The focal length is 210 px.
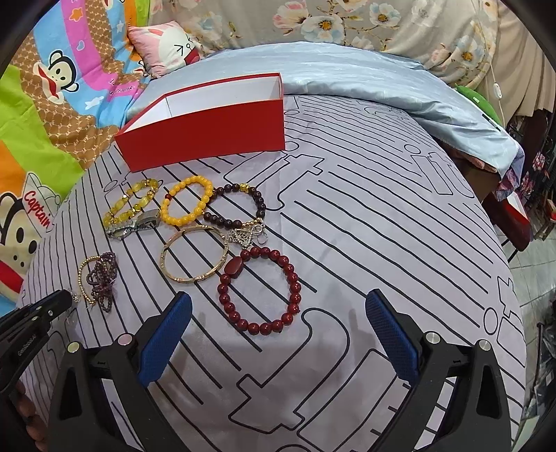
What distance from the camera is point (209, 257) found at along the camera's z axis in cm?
16.8

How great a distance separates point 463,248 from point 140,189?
1.212 ft

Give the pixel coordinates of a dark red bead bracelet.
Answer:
[260,290]

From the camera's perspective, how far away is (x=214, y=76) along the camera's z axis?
0.451 m

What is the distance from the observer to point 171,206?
0.672ft

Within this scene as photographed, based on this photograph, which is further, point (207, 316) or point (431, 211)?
point (431, 211)

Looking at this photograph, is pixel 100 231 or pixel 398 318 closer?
pixel 398 318

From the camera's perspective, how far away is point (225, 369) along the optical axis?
115 mm

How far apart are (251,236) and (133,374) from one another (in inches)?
5.45

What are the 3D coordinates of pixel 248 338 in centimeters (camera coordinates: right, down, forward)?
(-2.0, 6.8, 12.9)

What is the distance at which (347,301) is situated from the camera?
0.139m

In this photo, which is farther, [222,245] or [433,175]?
[433,175]

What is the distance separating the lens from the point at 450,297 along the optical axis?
0.417 feet

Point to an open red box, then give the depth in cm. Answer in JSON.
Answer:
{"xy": [208, 134], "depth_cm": 22.2}

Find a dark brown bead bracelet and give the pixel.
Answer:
[239, 209]

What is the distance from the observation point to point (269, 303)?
0.143 metres

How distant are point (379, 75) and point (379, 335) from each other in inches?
27.16

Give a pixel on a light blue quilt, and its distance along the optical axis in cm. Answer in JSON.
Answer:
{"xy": [347, 73], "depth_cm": 43.1}

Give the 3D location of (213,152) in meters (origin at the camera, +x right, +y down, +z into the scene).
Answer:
(-0.081, -0.101, 0.244)

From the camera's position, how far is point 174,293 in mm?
149

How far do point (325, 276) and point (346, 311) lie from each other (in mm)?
30

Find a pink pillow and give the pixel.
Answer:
(163, 45)

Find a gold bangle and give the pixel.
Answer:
[193, 253]
